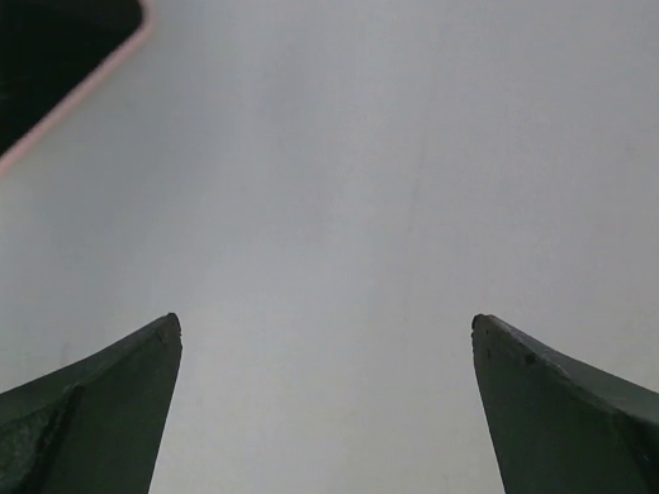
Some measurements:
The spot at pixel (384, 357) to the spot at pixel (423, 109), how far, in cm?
Somewhere around 16.2 cm.

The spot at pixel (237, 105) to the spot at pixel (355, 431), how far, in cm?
Somewhere around 21.9 cm.

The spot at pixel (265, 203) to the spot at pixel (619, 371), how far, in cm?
Somewhere around 31.5 cm.

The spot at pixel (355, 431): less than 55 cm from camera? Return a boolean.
True

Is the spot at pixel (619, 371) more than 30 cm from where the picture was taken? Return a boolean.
True

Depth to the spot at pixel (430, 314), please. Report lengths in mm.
Approximately 332 mm.

